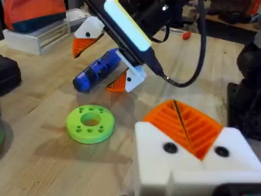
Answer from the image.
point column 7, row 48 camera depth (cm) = 58.8
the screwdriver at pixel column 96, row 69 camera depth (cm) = 48.1
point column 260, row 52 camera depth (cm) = 39.3
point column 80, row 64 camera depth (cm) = 56.4
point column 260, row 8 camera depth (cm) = 198.8
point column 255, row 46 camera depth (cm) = 42.2
